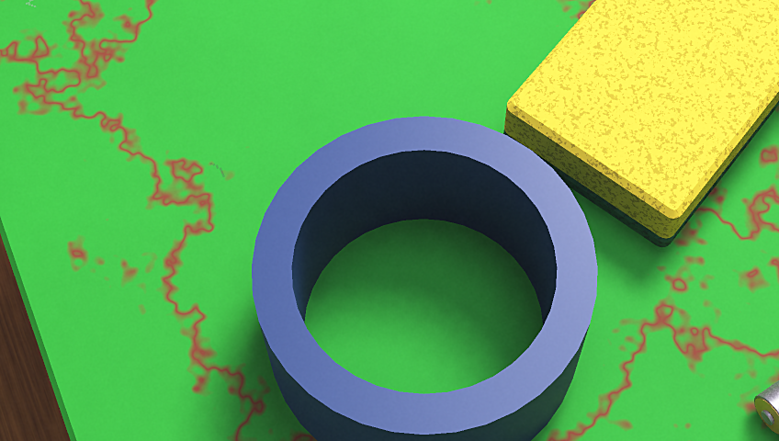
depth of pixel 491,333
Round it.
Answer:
44 cm
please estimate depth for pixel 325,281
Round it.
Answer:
45 cm
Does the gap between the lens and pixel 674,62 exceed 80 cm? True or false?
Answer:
false
